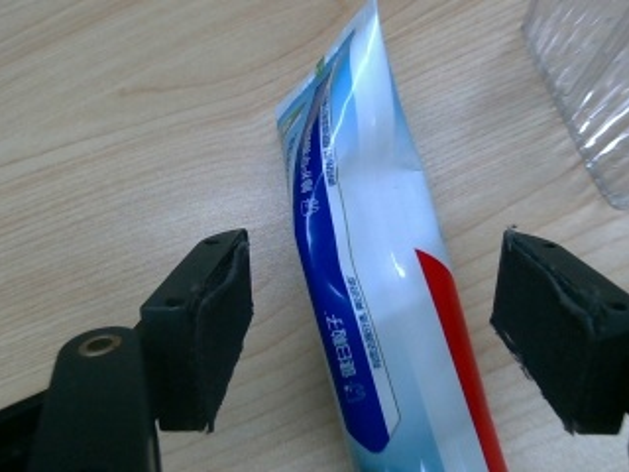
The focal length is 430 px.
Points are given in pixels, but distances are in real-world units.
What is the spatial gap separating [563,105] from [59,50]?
203 mm

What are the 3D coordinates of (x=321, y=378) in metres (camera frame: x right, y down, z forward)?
(0.002, 0.047, 0.140)

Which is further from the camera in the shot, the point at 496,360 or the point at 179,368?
the point at 496,360

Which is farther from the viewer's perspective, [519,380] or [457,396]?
[519,380]

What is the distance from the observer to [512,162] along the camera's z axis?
14.6cm

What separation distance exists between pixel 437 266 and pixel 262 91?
9.8cm

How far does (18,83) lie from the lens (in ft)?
0.610

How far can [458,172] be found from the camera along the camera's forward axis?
0.484 feet

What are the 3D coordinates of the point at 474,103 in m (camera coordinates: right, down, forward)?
(0.058, -0.048, 0.152)

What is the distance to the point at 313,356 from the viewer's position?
5.58 inches

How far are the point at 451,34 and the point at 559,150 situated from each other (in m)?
0.060

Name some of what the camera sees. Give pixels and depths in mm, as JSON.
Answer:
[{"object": "tube", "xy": [370, 244], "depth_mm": 112}]

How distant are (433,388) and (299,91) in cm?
10.6

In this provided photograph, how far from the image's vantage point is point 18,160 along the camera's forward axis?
177mm

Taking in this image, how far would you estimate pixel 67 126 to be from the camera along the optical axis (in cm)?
17.7

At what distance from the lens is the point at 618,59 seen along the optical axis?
0.112m

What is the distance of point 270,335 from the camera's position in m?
0.146

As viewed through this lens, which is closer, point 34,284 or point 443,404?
point 443,404
